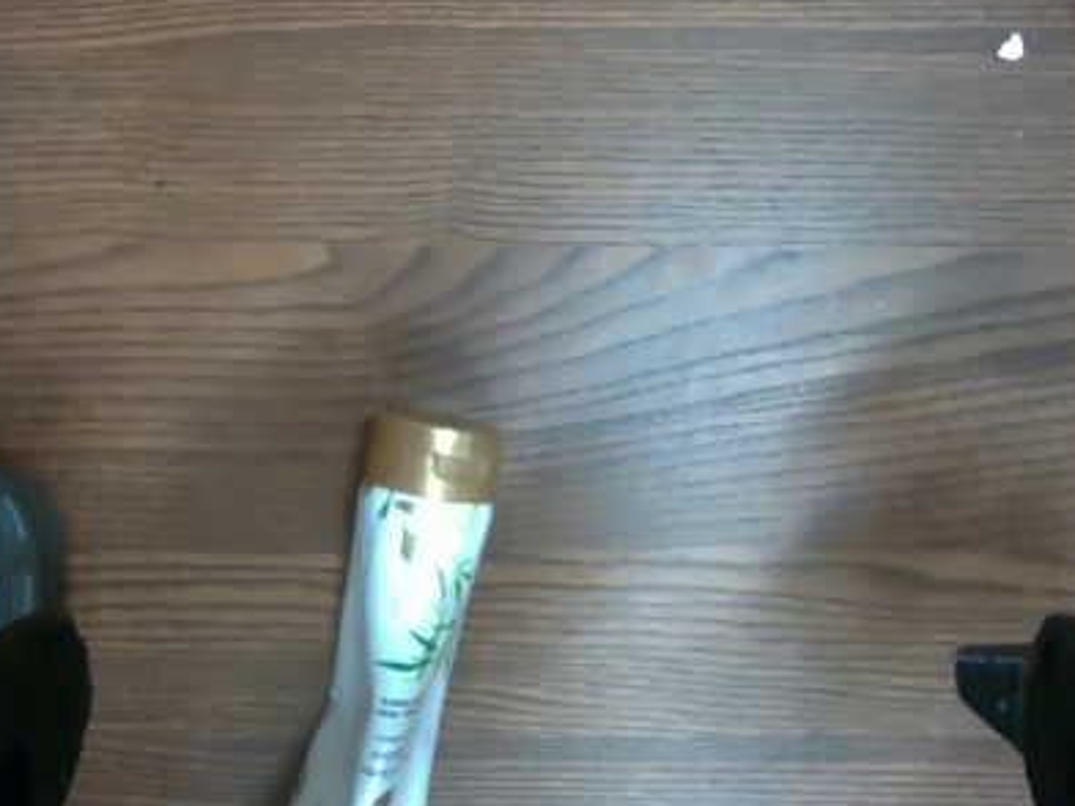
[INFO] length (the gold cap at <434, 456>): 0.046 metres.
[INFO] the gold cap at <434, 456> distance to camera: 0.302 metres.
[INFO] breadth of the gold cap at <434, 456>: 0.026 metres.
